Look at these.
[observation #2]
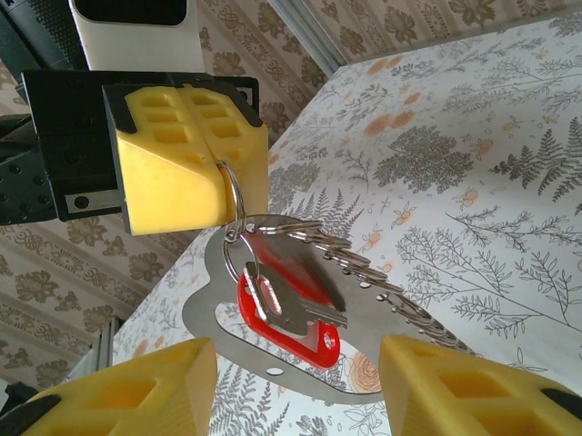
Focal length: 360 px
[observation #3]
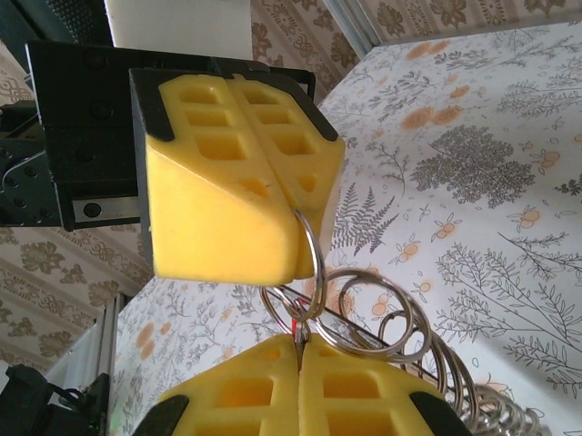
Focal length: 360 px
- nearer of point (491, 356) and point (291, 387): Point (291, 387).
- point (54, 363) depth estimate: 72.2 cm.
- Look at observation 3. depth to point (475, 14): 50.8 cm.
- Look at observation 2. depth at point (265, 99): 76.8 cm.
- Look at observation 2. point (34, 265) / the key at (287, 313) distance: 72.9 cm.
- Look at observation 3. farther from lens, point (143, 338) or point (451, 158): Point (143, 338).
